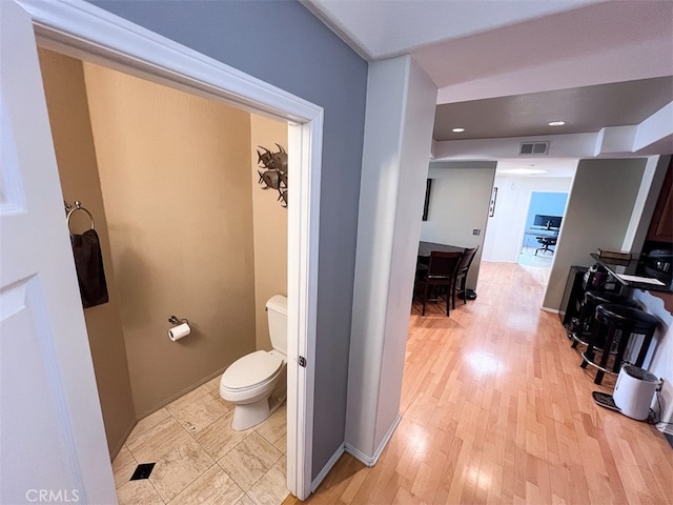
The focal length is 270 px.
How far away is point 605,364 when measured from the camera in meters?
2.55

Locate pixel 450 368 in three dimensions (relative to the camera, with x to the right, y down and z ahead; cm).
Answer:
(111, 113, 265)

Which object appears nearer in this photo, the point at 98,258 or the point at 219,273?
the point at 98,258

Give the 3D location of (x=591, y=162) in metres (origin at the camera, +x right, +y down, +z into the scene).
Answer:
(3.23, -1.14, 3.45)

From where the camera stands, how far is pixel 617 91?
6.35 feet

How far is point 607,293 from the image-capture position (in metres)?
2.88

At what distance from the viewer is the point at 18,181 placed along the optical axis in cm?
41

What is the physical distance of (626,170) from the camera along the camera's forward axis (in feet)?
10.8

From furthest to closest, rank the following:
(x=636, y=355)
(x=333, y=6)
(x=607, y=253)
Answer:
(x=607, y=253), (x=636, y=355), (x=333, y=6)

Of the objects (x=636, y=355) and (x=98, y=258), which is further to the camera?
(x=636, y=355)

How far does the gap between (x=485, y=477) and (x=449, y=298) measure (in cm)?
257

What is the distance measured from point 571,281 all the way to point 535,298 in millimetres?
880

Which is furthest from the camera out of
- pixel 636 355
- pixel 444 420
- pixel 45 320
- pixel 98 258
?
pixel 636 355

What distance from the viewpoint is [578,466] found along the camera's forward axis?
5.63 feet

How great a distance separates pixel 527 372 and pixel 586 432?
66cm

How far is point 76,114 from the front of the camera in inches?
53.1

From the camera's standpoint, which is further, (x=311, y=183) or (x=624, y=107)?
(x=624, y=107)

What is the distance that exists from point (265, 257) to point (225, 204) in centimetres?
52

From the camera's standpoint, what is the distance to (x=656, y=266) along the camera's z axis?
2738mm

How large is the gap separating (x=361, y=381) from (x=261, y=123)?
6.33ft

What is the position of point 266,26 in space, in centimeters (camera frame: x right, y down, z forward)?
(-20, -66, 79)

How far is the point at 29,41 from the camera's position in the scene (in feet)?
1.38

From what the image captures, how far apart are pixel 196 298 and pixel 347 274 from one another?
1.34 m
